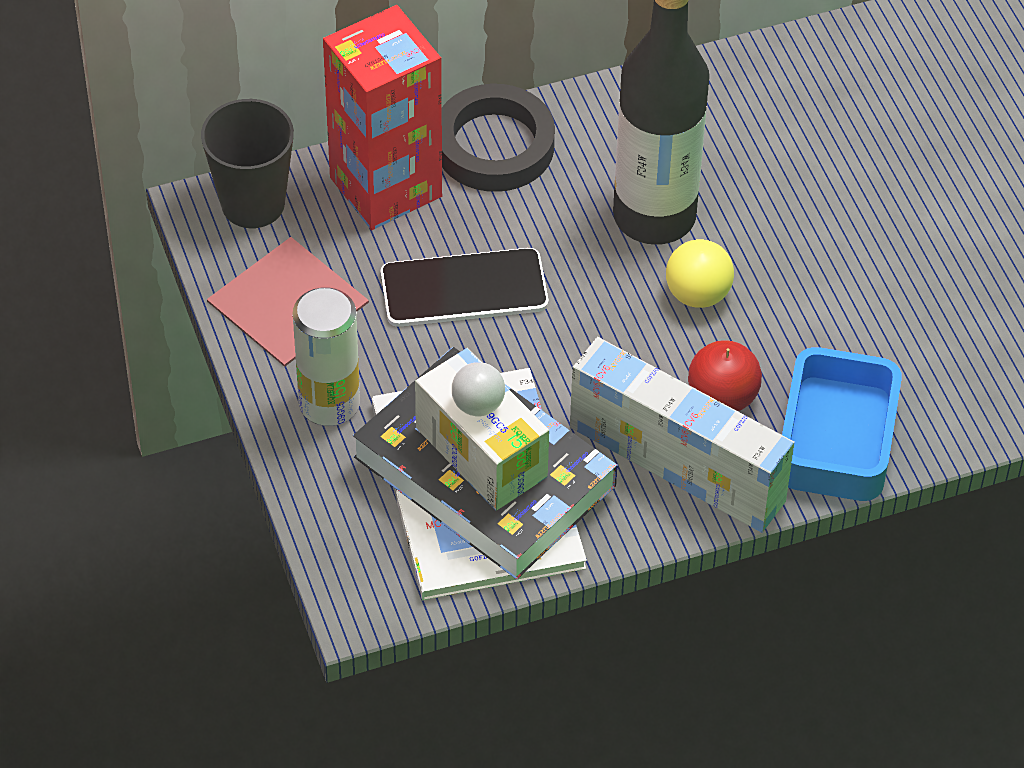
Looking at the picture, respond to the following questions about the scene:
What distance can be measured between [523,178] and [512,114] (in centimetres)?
8.3

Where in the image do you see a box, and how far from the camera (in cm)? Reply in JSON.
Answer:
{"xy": [384, 116], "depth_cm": 276.4}

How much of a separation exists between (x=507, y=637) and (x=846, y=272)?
28.16 inches

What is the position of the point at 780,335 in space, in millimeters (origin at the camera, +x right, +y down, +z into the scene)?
(237, -43, 2813)

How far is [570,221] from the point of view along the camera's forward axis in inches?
113.64

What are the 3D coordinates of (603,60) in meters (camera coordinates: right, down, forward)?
(0.094, -0.331, 3.260)

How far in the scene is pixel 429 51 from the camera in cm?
275.3

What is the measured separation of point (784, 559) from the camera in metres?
3.450

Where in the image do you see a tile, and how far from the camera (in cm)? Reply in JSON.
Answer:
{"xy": [276, 295], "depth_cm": 282.7}

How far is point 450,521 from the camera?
266.3cm

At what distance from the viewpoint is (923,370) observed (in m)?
2.792

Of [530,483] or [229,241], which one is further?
[229,241]

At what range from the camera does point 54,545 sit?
11.316 ft

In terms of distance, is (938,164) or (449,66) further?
(449,66)

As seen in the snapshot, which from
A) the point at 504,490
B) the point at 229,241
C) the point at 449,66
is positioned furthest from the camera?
the point at 449,66

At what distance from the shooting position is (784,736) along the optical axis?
332.0 centimetres

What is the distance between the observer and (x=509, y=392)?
103.53 inches

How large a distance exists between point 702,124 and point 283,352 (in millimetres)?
416

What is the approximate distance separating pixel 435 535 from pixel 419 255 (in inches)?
12.25
